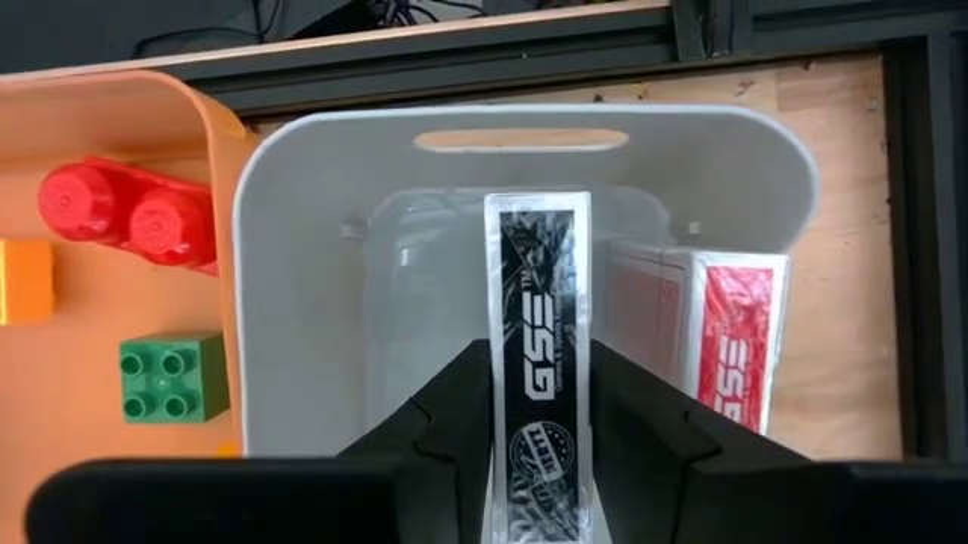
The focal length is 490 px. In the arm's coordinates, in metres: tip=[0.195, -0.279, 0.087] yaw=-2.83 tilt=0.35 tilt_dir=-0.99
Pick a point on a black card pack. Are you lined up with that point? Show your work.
Black card pack: pixel (540, 363)
Going straight down, the gripper lands at: (533, 357)
Error right in the image ~ 0.002 m
Error up in the image ~ 0.003 m
Image right, in the arm's axes = (cos(yaw), sin(yaw)) = (cos(-2.83), sin(-2.83)) = (-0.952, -0.307)
Image up, in the arm's axes = (-sin(yaw), cos(yaw)) = (0.307, -0.952)
Move = error right * image right + error up * image up = 0.002 * (-0.952, -0.307) + 0.003 * (0.307, -0.952) = (-0.001, -0.003) m
Goal = tip + move = (0.195, -0.279) + (-0.001, -0.003) = (0.194, -0.282) m
Length of the move = sqrt((-0.001)**2 + (-0.003)**2) = 0.003 m
Lined up (within 0.02 m)? 0.003 < 0.02, so yes
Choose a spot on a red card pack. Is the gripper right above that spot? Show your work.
Red card pack: pixel (725, 355)
Going straight down, the gripper lands at: (533, 357)
Error right in the image ~ 0.040 m
Error up in the image ~ 0.002 m
Image right, in the arm's axes = (cos(yaw), sin(yaw)) = (cos(-2.83), sin(-2.83)) = (-0.952, -0.307)
Image up, in the arm's axes = (-sin(yaw), cos(yaw)) = (0.307, -0.952)
Move = error right * image right + error up * image up = 0.040 * (-0.952, -0.307) + 0.002 * (0.307, -0.952) = (-0.037, -0.014) m
Goal = tip + move = (0.195, -0.279) + (-0.037, -0.014) = (0.158, -0.293) m
Length of the move = sqrt((-0.037)**2 + (-0.014)**2) = 0.040 m
Lined up (within 0.02 m)? 0.040 >= 0.02, so no
